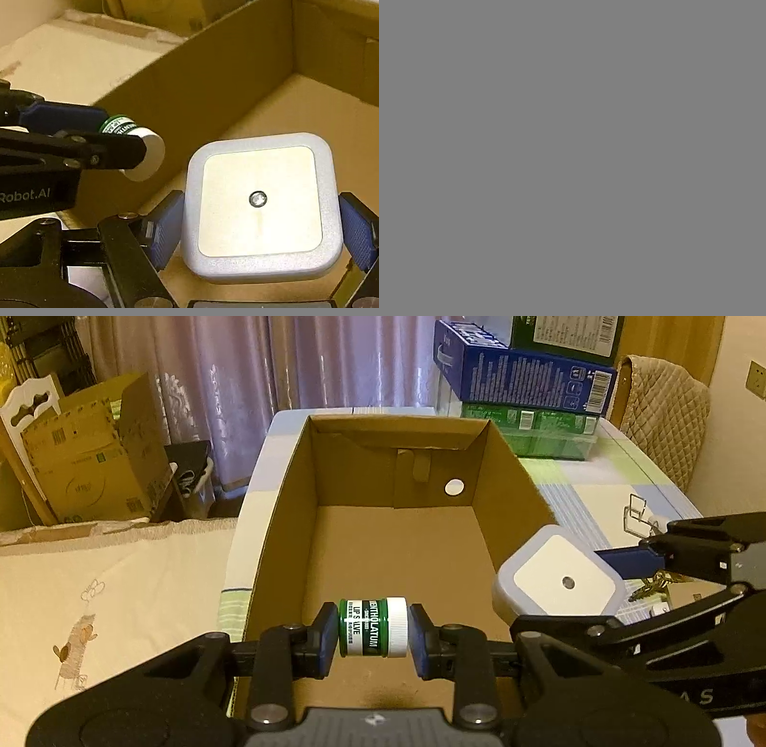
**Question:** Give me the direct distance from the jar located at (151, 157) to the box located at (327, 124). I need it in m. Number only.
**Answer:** 0.252

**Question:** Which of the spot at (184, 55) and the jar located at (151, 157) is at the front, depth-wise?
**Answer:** jar located at (151, 157)

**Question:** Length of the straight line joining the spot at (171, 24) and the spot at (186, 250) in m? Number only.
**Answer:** 1.199

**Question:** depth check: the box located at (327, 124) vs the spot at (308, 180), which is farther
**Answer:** box located at (327, 124)

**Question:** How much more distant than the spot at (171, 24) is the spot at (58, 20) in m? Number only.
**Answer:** 0.278

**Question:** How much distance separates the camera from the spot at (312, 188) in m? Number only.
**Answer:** 0.130

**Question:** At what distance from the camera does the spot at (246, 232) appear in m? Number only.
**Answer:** 0.129

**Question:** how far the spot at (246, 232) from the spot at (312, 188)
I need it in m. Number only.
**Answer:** 0.029

